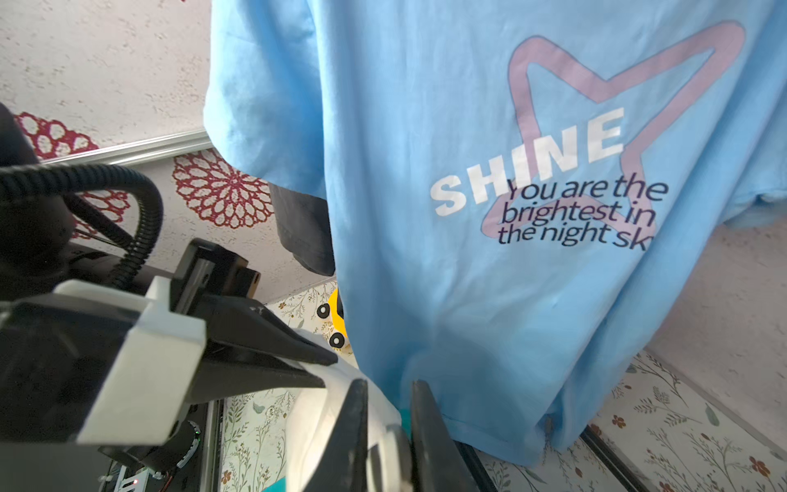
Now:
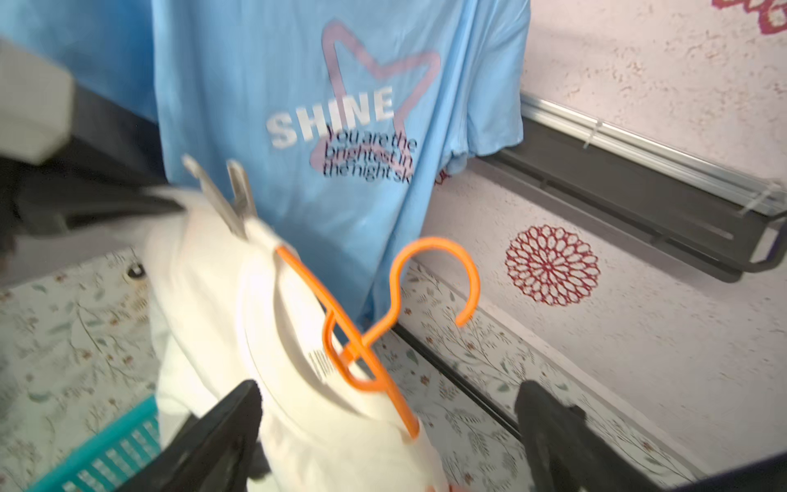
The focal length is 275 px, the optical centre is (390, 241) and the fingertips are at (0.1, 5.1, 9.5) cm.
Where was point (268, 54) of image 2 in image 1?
[435, 109]
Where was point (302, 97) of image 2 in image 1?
[476, 152]
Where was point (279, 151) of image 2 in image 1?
[444, 219]
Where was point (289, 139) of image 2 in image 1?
[456, 204]
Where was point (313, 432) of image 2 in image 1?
out of view
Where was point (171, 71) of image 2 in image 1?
[337, 157]
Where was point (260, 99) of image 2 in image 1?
[425, 165]
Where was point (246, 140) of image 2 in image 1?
[407, 213]
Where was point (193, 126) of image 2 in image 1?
[357, 211]
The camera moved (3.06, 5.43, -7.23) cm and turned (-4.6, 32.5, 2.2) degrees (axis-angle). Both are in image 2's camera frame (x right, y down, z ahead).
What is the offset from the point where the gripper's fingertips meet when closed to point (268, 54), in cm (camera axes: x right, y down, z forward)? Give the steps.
In image 1: (435, 109)
Lens distortion: small, but non-square pixels can throw off triangulation
Depth by eye ~ 23.9 cm
Right of the camera ~ -10.6 cm
Down from the camera ~ -15.1 cm
Offset = (right, down, depth) - fingertips = (-10.6, -15.1, 23.9) - (0.1, 5.1, 9.5) = (-10.7, -20.2, 14.4) cm
Between the fingers? no
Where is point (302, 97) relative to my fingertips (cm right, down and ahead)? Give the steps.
In image 1: (476, 152)
Lens distortion: small, but non-square pixels can throw off triangulation
Depth by eye ~ 27.1 cm
Right of the camera ~ -8.7 cm
Down from the camera ~ -13.2 cm
Offset = (right, down, depth) - fingertips = (-8.7, -13.2, 27.1) - (0.1, 5.1, 9.5) = (-8.8, -18.3, 17.6) cm
Between the fingers? no
